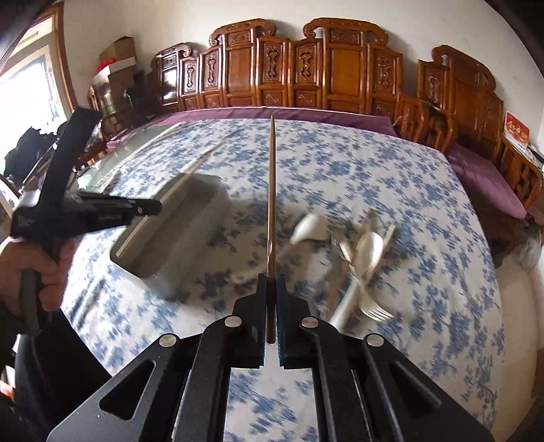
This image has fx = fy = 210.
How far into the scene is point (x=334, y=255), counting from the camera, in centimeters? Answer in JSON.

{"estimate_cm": 27.9}

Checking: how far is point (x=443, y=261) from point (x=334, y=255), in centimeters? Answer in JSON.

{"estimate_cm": 18.9}

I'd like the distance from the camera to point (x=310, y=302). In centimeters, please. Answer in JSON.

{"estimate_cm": 23.8}

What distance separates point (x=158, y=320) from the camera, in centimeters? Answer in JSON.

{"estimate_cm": 22.8}

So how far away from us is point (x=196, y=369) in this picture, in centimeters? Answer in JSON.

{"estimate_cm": 5.1}

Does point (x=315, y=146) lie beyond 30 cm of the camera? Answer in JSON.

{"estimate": true}

